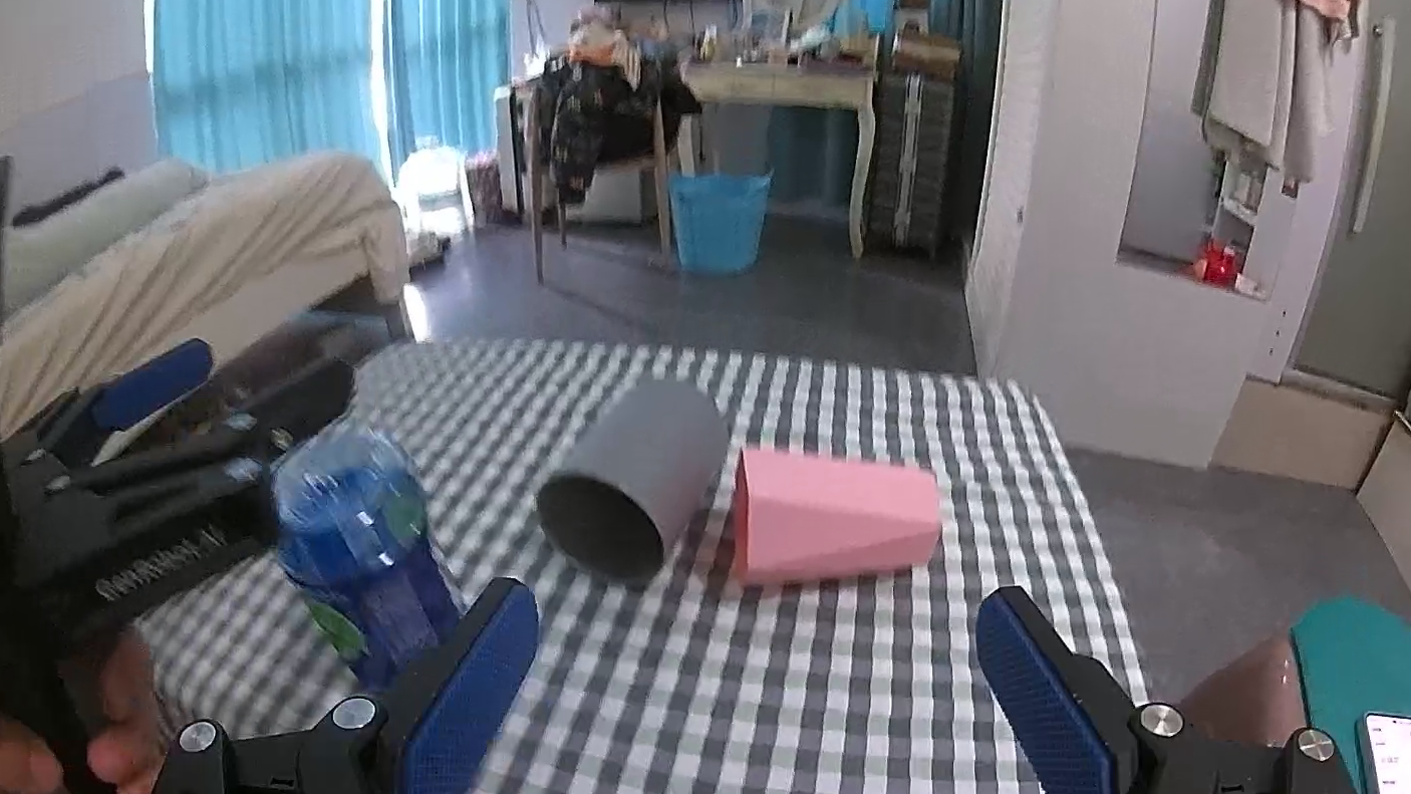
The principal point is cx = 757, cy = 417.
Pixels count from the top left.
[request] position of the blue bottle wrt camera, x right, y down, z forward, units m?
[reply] [-0.144, 0.028, 0.182]
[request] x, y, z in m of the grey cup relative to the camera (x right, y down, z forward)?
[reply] [-0.055, 0.027, 0.270]
